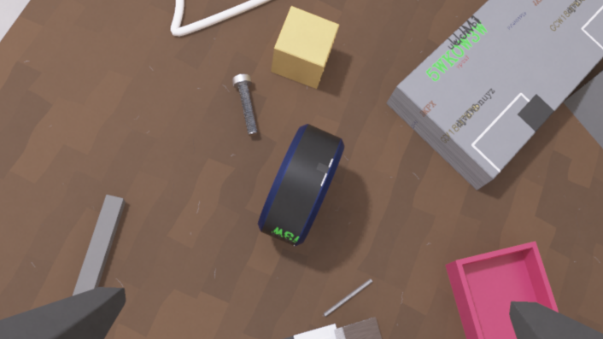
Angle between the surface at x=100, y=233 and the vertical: 90°
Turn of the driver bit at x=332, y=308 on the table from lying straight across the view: 35°
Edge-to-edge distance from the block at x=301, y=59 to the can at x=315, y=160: 5.5 centimetres
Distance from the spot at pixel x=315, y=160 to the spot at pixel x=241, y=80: 12.3 centimetres
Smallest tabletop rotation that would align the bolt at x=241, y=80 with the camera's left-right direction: 78°
